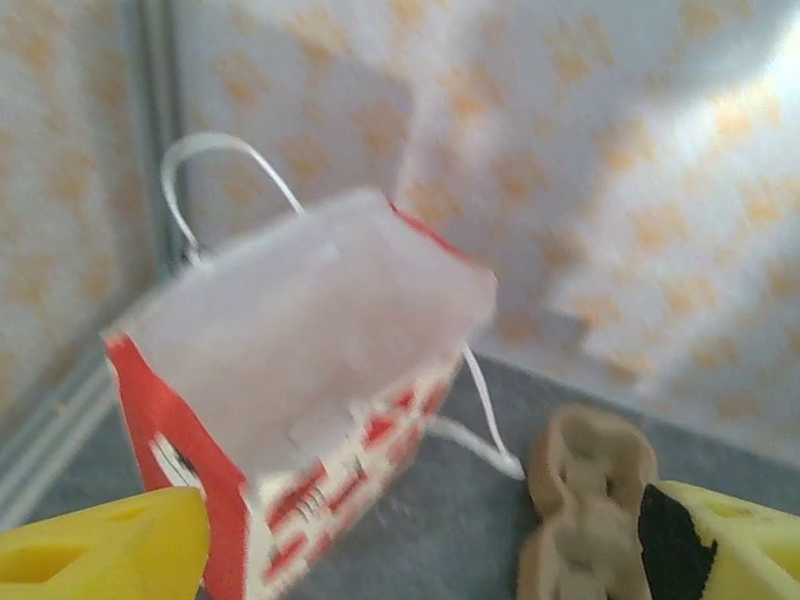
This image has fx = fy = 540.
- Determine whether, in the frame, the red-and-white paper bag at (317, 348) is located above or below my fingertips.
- The red-and-white paper bag at (317, 348) appears above the fingertips in the frame.
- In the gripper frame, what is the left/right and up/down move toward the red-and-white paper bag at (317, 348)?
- To center the red-and-white paper bag at (317, 348) on the tool axis, the gripper moves 2.4 inches left and 3.5 inches down.
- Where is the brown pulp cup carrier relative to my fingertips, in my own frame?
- Roughly 5.4 inches right, 13.2 inches down and 9.3 inches forward.
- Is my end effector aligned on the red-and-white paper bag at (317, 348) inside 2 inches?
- no
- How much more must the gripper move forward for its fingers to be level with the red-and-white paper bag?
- 8.4 inches.
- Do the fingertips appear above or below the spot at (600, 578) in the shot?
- In the shot, the fingertips are above the spot at (600, 578).
